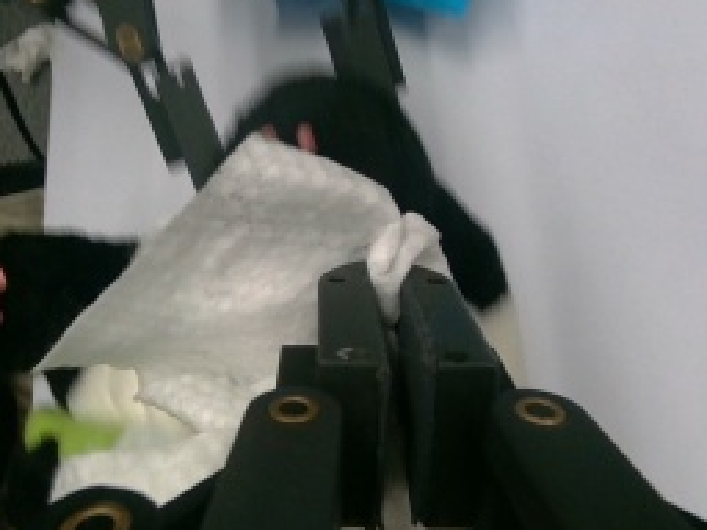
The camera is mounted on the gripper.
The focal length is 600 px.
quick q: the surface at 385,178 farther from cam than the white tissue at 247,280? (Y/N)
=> Y
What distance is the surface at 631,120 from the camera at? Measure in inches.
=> That's 11.6 inches.
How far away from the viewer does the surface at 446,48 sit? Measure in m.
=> 0.308 meters.
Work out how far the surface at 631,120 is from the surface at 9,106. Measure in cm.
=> 109.6 centimeters
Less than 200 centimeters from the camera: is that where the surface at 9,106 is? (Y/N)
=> Y
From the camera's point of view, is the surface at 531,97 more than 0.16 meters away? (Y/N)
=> Y
